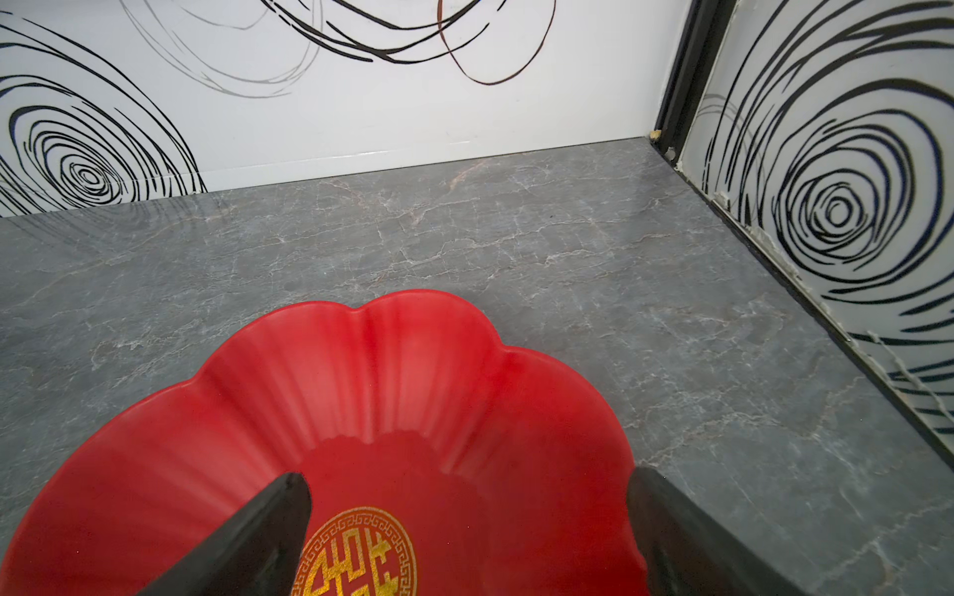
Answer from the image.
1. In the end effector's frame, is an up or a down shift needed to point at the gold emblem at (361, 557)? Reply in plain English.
Move the gripper down.
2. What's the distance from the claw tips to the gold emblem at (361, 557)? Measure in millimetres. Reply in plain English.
Roughly 103 millimeters.
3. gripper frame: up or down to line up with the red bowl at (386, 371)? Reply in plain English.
The gripper should go down.
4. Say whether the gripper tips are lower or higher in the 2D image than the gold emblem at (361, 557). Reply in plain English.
The gripper tips are higher in the 2D image.
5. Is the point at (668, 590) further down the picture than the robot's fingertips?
Yes.
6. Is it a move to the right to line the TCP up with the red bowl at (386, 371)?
No
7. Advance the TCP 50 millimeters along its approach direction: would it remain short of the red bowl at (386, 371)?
Yes
